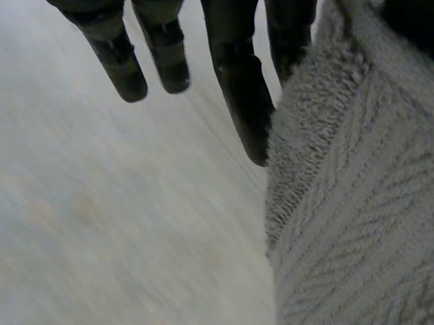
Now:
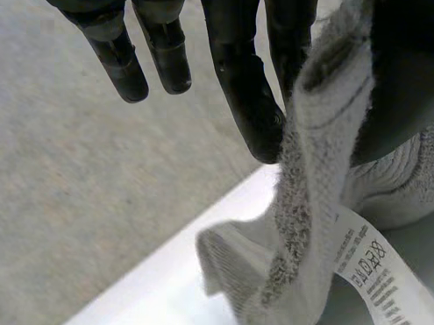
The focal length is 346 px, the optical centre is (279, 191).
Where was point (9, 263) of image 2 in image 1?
out of view
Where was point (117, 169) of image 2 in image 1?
[216, 306]
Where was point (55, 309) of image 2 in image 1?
out of view
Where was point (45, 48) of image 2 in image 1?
[148, 192]
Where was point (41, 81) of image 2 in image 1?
[145, 224]
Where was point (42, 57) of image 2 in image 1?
[146, 201]
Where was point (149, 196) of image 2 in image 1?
out of view
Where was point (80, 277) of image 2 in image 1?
out of view
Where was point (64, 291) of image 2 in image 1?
out of view
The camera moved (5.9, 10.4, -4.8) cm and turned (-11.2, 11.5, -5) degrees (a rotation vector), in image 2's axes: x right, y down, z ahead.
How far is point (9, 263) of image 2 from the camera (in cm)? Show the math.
Same point in image 1: out of view, so can't triangulate
Depth by eye ≈ 53.2 cm
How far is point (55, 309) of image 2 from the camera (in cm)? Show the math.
Same point in image 1: out of view, so can't triangulate
Depth by eye ≈ 56.4 cm
